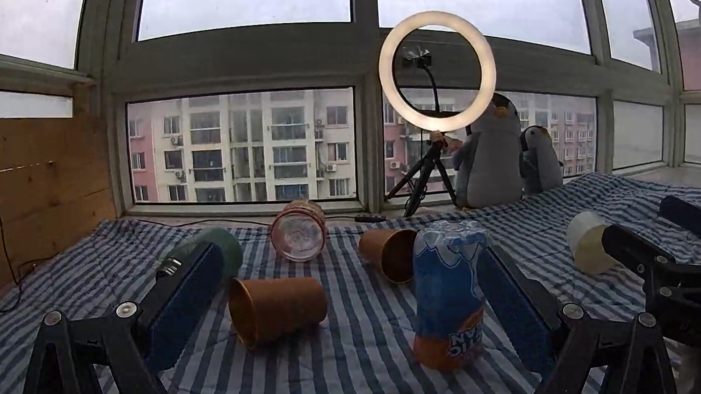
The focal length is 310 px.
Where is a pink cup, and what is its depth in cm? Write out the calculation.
Location: (298, 231)
Edges: (280, 211), (320, 251)
Apparent span = sqrt((320 - 280)**2 + (251 - 211)**2) = 57 px
Real span ~ 8.8 cm
Distance = focal length * real span / apparent span = 310 * 8.8 / 57 = 47.9 cm
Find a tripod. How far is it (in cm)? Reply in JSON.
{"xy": [424, 171], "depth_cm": 67.8}
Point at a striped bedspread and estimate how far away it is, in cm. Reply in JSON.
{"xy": [339, 387], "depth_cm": 20.0}
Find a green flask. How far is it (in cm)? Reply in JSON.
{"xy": [231, 252], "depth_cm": 38.4}
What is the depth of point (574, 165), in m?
0.912
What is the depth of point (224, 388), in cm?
18.6
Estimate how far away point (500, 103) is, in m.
0.712
